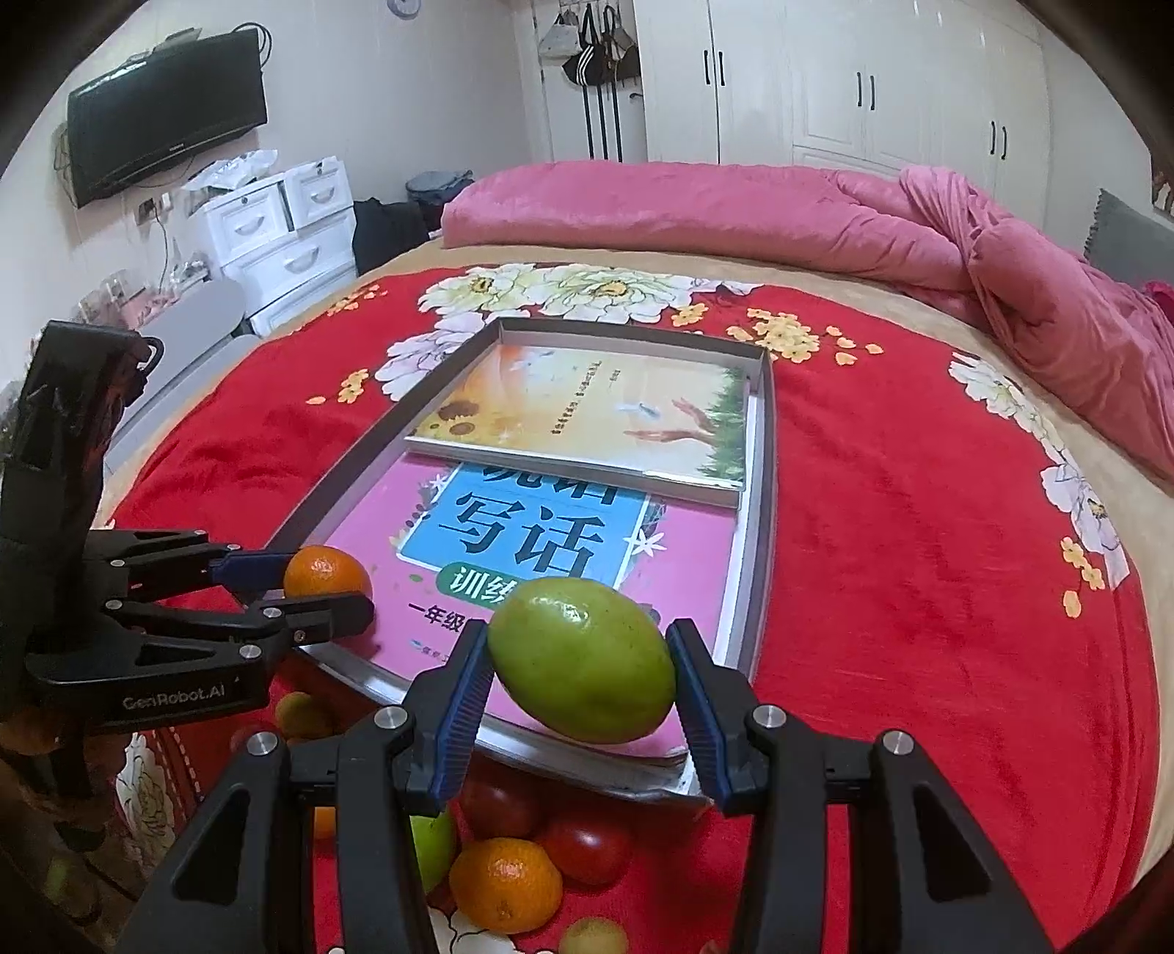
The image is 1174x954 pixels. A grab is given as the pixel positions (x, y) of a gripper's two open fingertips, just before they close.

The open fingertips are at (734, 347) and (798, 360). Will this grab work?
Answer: No

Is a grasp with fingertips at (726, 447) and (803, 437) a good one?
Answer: No

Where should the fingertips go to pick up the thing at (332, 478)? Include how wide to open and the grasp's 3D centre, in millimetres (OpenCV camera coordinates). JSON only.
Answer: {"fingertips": [[722, 432], [810, 451]], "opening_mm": 54, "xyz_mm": [106, -41, 242]}

